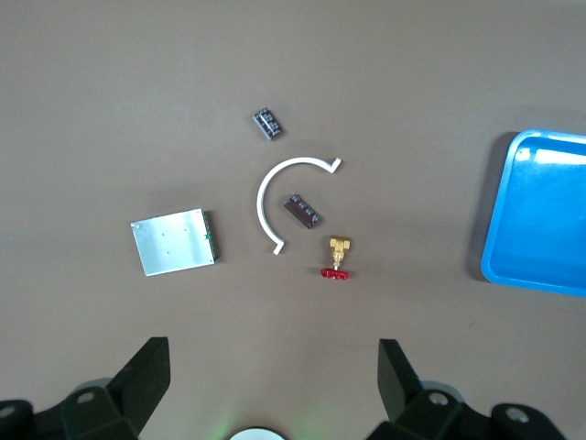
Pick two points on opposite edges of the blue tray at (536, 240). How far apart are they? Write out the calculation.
True size ≈ 26.2 cm
Edge pixels: (532, 288), (553, 132)
Size in the image = sqrt((553 - 532)^2 + (288 - 132)^2) = 157 px
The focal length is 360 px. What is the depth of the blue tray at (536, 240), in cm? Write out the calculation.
Distance = focal length * true size / size in the image = 360 * 26.2 / 157 = 60.1 cm
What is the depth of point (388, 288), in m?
0.65
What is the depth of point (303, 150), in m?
0.62
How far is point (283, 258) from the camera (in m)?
0.65
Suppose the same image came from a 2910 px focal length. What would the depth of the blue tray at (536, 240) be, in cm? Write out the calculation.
Distance = focal length * true size / size in the image = 2910 * 26.2 / 157 = 485.6 cm
